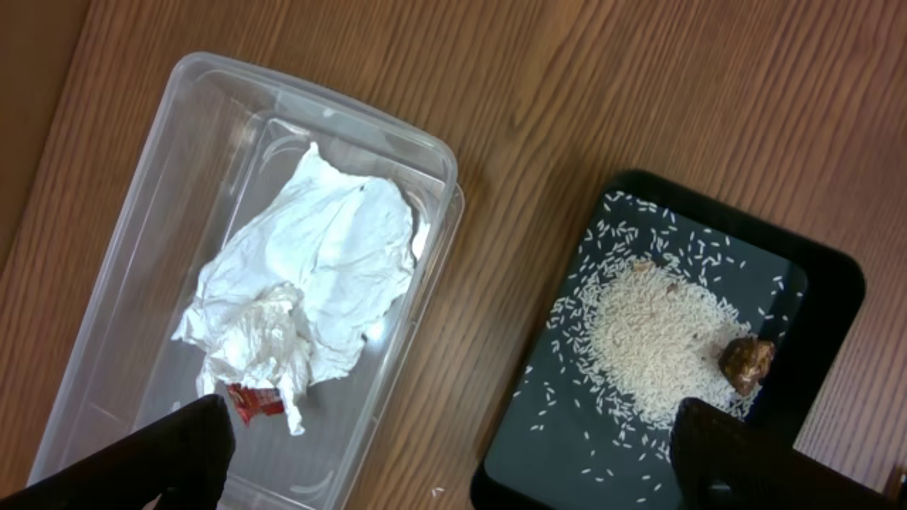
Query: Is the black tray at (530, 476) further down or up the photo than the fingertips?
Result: down
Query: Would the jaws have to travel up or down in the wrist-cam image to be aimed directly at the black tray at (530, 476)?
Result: down
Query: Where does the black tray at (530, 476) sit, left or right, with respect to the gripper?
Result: right
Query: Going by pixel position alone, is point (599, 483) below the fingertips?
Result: yes
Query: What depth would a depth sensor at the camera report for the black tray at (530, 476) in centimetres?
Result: 36.4 centimeters
